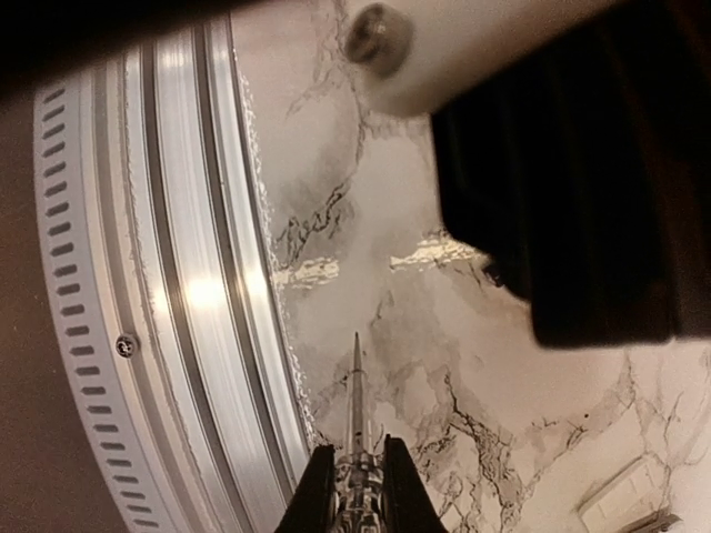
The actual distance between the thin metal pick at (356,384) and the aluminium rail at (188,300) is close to 8.1 cm.
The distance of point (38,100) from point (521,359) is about 28.7 cm.
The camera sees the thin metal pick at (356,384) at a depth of 15.6 cm.
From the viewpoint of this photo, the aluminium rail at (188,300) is 15.8 cm away.
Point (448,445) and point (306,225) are 11.6 cm apart.
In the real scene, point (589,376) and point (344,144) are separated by 15.4 cm, point to point.
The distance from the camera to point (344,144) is 15.1 cm.
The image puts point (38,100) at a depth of 15.6 cm.
